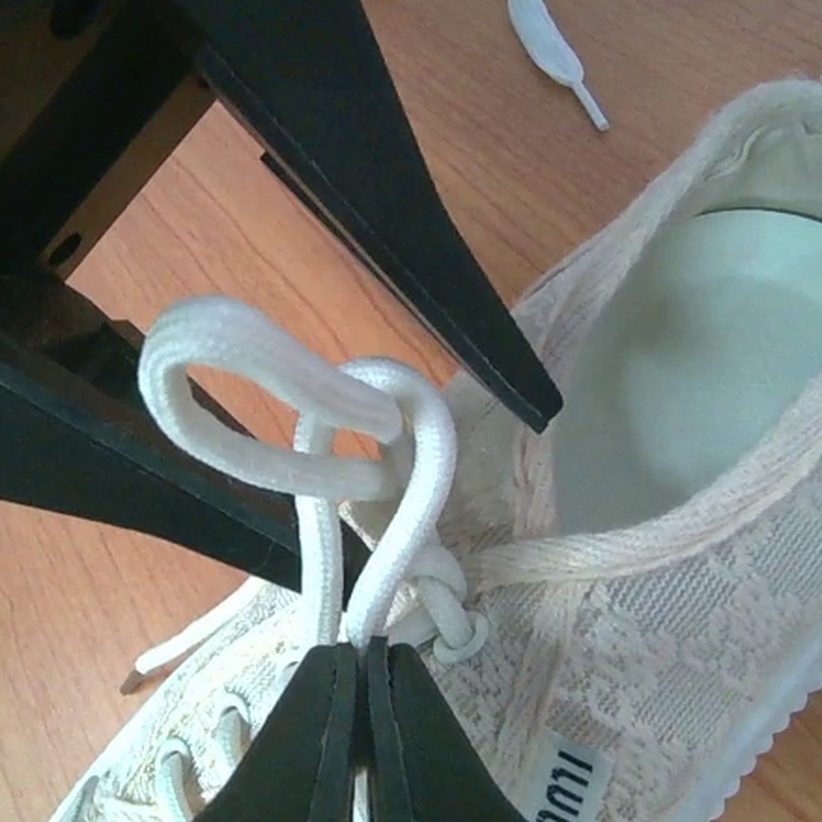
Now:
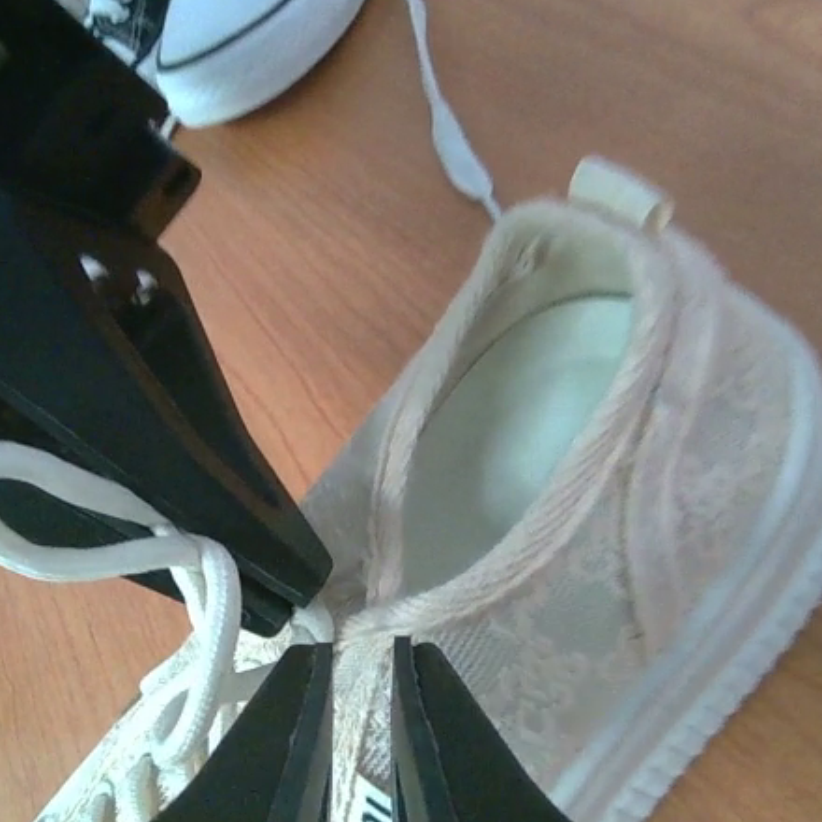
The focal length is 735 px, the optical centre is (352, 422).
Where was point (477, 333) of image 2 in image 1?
[677, 226]
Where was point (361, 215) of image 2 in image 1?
[422, 95]
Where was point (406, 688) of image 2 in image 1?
on the gripper
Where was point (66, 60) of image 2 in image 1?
moved
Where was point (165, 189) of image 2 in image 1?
moved
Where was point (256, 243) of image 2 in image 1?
hidden
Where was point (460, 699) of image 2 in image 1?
on the gripper
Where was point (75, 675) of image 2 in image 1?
[88, 590]
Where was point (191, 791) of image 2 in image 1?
on the gripper
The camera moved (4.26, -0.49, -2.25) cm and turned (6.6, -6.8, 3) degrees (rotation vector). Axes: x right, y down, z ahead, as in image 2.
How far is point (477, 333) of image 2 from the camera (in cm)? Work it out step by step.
Same point in image 1: (677, 226)
Lens distortion: small
Corrected for the turn = (677, 226) rotated by (-6.6, 6.8, -3) degrees = (768, 286)
Disparity in x = 768 - 477 = 291 px
Pixels from centre = 768 - 352 = 416 px
Depth = (focal length * move right - pixels from centre * move ahead) / disparity = (735 * 4.26 - 416 * (-2.25)) / 291 = (3131.1 - (-936)) / 291 = 4067.1 / 291 = 14.0 cm
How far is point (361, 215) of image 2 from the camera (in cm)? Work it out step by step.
Same point in image 1: (422, 95)
Lens distortion: small
Corrected for the turn = (422, 95) rotated by (-6.6, 6.8, -3) degrees = (492, 182)
Disparity in x = 492 - 361 = 131 px
Pixels from centre = 492 - 352 = 140 px
Depth = (focal length * move right - pixels from centre * move ahead) / disparity = (735 * 4.26 - 140 * (-2.25)) / 131 = (3131.1 - (-315)) / 131 = 3446.1 / 131 = 26.3 cm
